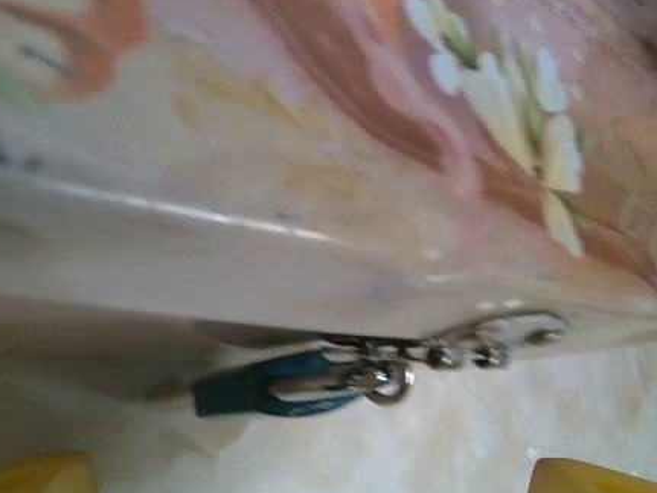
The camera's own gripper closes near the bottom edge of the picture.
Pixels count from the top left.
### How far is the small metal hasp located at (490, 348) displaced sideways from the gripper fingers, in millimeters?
24 right

